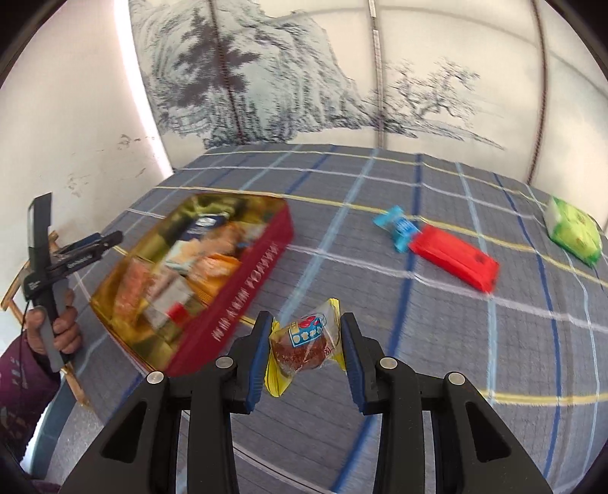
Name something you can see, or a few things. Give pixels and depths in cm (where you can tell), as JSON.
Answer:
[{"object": "red packet", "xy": [455, 258], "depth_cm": 22.4}, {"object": "blue candy", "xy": [399, 228], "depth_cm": 25.8}, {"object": "green packet", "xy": [574, 231]}, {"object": "small wrapped cake", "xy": [304, 341], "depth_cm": 10.3}, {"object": "tin", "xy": [228, 296], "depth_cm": 19.6}, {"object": "checked tablecloth", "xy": [437, 341], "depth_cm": 17.6}]

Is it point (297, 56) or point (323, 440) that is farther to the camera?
point (297, 56)

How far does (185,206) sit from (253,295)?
0.199 meters

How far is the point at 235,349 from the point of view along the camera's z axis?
3.43 inches

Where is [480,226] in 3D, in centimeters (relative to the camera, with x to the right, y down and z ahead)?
(26.1, -4.6, 27.5)

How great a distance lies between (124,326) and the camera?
22.2 cm

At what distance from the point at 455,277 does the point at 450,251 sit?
0.031 m

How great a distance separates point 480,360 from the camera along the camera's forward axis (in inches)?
5.96

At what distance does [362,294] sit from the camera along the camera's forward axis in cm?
22.6

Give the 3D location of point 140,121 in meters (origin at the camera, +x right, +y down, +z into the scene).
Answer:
(-0.813, -0.674, 0.789)

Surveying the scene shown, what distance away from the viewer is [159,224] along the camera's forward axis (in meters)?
0.287

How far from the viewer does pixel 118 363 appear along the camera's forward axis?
0.186 m

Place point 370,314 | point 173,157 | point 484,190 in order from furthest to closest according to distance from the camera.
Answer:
point 173,157, point 484,190, point 370,314

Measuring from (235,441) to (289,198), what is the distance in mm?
343

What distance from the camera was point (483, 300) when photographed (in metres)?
0.194

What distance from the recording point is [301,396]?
0.531ft

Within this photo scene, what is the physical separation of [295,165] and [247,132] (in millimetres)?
415

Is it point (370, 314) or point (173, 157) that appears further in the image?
point (173, 157)
